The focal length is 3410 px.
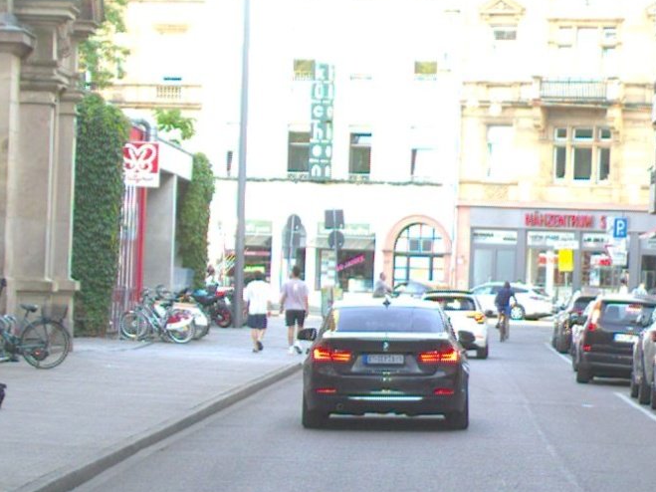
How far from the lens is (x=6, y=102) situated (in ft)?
180

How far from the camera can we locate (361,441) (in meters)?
33.1

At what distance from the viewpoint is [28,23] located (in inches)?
2160

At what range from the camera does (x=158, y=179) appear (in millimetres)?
77941

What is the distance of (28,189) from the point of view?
54.9 m

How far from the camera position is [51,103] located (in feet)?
184
